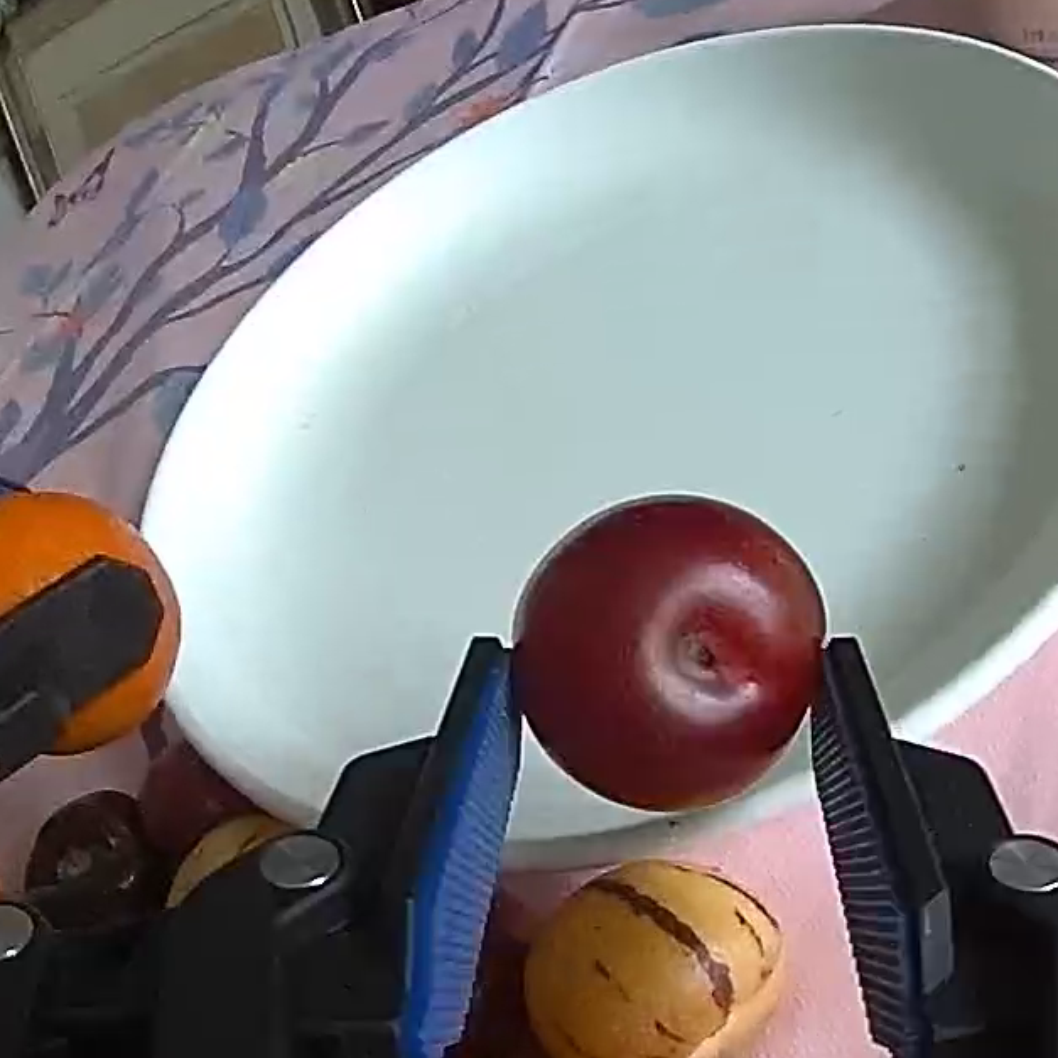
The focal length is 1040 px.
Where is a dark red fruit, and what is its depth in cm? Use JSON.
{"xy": [665, 638], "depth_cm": 11.3}
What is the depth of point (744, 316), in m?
0.262
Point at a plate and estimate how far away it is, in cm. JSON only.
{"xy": [873, 287], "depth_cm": 25.3}
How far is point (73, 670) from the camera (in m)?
0.127
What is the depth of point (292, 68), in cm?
56.0
